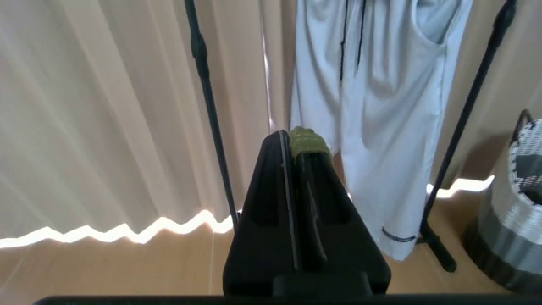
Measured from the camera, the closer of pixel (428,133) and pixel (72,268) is pixel (428,133).
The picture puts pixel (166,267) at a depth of 1126 millimetres.
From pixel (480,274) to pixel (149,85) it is 1285 millimetres.
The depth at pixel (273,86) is 849 millimetres.
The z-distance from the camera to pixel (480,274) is 961 millimetres.
